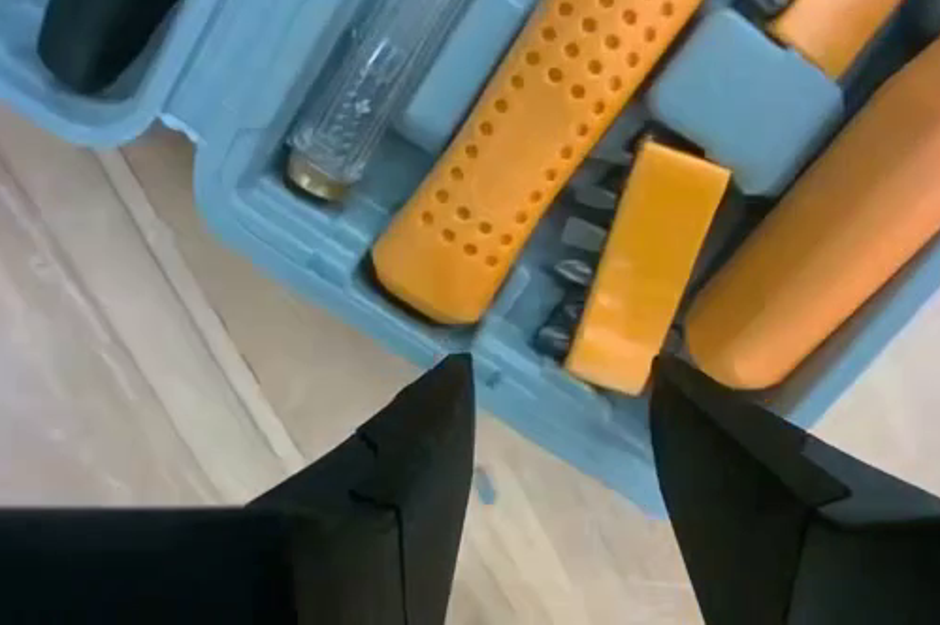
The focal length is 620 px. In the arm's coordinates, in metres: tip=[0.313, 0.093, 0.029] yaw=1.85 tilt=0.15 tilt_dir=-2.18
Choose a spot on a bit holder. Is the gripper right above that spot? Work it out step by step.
Bit holder: pixel (637, 256)
Spot straight below the gripper: (584, 366)
Offset right in the picture ≈ 0.009 m
Offset up in the picture ≈ 0.022 m
Picture right, in the arm's axes = (cos(yaw), sin(yaw)) = (cos(1.85), sin(1.85)) = (-0.276, 0.961)
Picture up, in the arm's axes = (-sin(yaw), cos(yaw)) = (-0.961, -0.276)
Move = offset right × picture right + offset up × picture up = 0.009 × (-0.276, 0.961) + 0.022 × (-0.961, -0.276) = (-0.024, 0.003) m
New position = tip + move = (0.313, 0.093) + (-0.024, 0.003) = (0.289, 0.096) m
Length of the move = √((-0.024)² + 0.003²) = 0.024 m
Lined up (within 0.02 m)? 0.024 ≥ 0.02, so no
